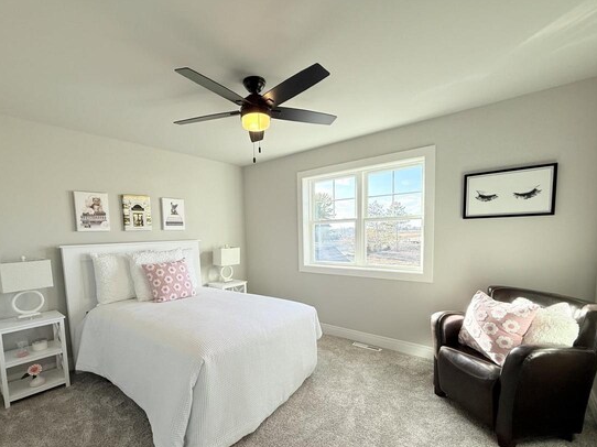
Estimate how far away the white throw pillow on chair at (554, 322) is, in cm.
177.6
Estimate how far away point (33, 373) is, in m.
2.459
